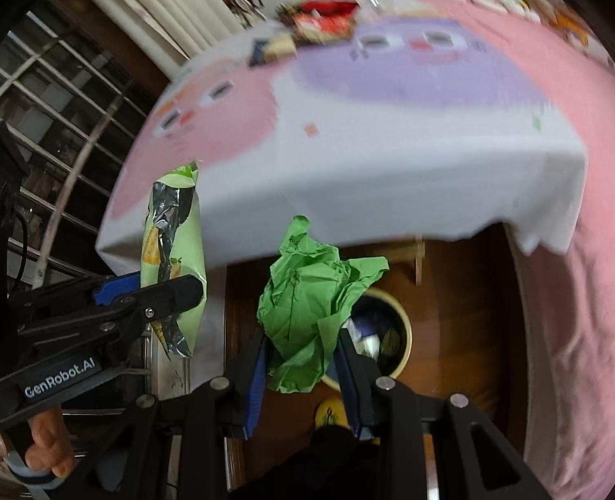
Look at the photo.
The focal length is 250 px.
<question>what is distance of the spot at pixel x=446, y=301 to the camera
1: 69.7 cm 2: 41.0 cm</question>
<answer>1</answer>
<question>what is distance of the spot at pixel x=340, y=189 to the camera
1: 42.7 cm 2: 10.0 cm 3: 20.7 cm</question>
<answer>3</answer>
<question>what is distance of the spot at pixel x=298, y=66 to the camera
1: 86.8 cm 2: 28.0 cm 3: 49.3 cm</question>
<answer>2</answer>
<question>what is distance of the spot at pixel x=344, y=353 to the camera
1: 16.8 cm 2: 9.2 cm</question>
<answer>2</answer>
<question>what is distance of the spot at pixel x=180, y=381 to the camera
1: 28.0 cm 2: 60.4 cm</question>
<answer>2</answer>
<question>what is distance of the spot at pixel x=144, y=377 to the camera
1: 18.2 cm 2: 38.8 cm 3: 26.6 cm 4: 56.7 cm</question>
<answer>4</answer>
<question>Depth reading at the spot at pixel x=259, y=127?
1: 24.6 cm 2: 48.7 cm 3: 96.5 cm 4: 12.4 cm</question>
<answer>1</answer>
